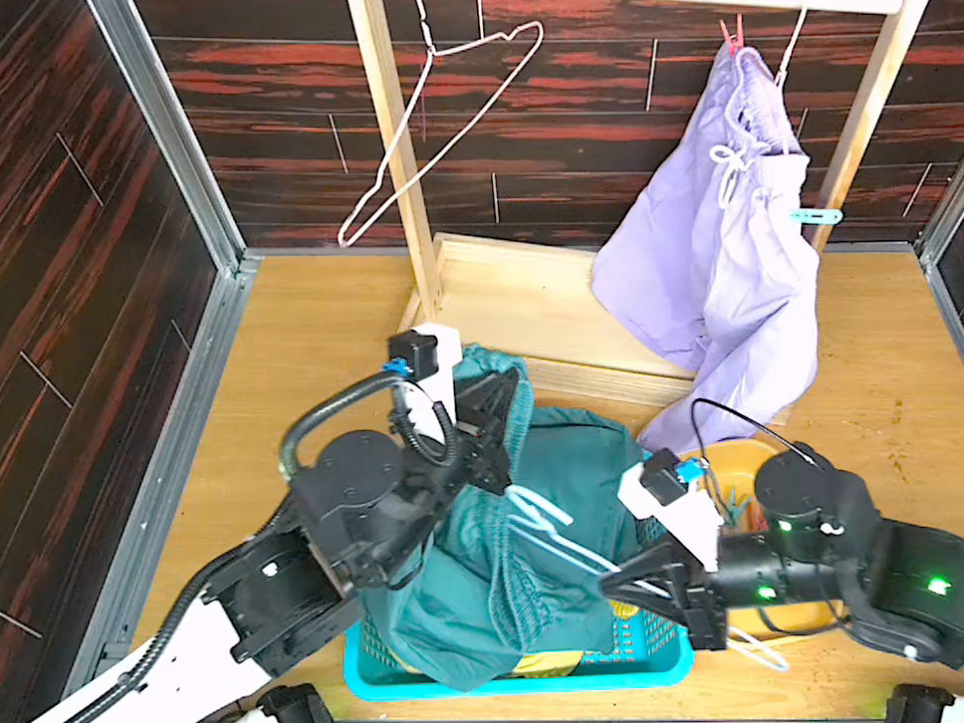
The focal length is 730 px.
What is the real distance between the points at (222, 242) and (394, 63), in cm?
56.9
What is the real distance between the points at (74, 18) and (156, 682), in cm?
78.2
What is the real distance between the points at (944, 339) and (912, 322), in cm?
5.2
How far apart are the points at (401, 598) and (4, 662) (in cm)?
46.3
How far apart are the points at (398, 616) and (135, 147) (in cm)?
74.8
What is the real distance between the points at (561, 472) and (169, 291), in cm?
64.9
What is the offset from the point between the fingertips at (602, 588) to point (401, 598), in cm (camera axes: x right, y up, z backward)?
-17.3, -1.2, -1.0
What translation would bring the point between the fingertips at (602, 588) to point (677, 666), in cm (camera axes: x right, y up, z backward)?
8.2, -11.6, -10.3
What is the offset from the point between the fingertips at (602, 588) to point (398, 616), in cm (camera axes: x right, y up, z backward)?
-17.5, -2.8, -0.8
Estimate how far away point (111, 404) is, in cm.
93.8
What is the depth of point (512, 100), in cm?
102.2
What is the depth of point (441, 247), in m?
1.167
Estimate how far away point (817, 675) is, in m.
0.814
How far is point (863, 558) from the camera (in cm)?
49.9
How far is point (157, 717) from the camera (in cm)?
44.3
